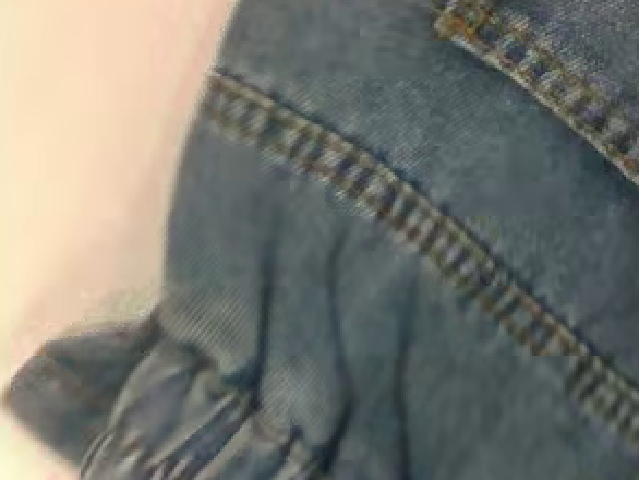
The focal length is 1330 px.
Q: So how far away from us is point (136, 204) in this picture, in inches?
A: ~11.8 inches.
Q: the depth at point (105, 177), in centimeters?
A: ~30.2 centimeters.
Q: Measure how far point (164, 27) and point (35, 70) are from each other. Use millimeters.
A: ~31 millimeters.
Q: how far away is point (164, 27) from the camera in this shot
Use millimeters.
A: ~301 millimeters.
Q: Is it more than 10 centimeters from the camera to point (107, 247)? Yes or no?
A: Yes.
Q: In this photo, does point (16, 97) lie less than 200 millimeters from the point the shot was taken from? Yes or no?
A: No.
